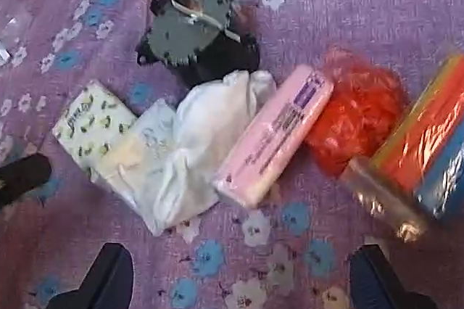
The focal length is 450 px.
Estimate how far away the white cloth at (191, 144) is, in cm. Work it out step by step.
Actual span ≈ 11.1 cm
Opposite edges: (130, 207), (264, 72)
Span in the image = √((264 − 130)² + (207 − 72)²) = 190 px
Depth = focal length × actual span ÷ span in the image = 450 × 11.1 ÷ 190 = 26.3 cm
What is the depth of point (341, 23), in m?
0.287
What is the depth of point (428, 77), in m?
0.248
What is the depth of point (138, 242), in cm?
27.8
